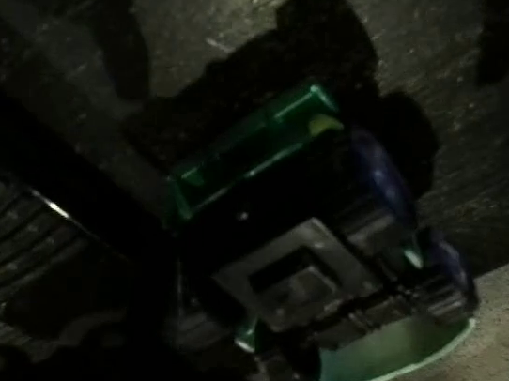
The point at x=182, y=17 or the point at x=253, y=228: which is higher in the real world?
the point at x=253, y=228
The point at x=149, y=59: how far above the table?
0.000m
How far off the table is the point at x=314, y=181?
0.027m
